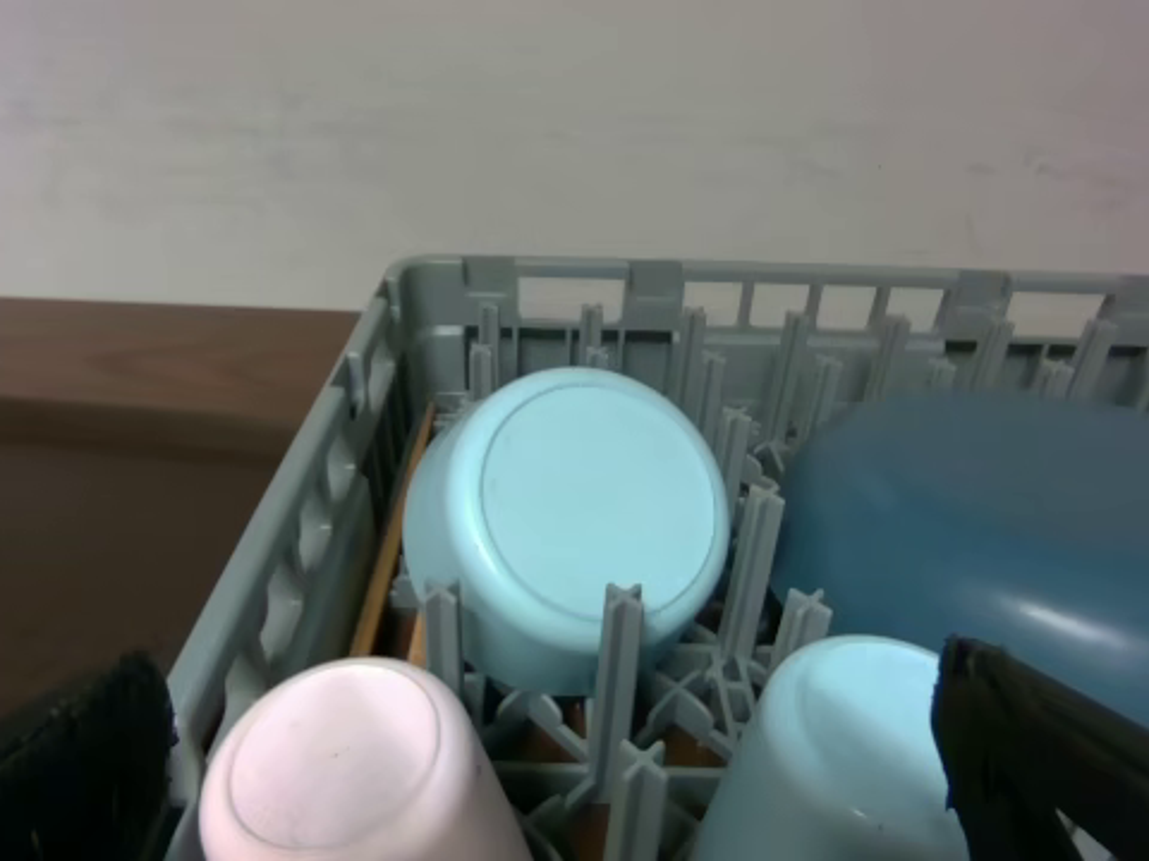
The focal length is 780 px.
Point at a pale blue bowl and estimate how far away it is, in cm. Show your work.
Location: (566, 493)
Edge pixels: (482, 405), (660, 654)
Apparent span = sqrt((660 - 482)^2 + (654 - 405)^2) = 306 px
Physical span ≈ 9.8 cm
Depth = focal length * physical span / apparent span = 780 * 9.8 / 306 = 25.0 cm
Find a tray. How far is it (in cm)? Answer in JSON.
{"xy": [5, 529], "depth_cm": 37.7}
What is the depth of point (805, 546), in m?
0.265
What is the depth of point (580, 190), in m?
0.568
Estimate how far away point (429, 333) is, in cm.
45.5
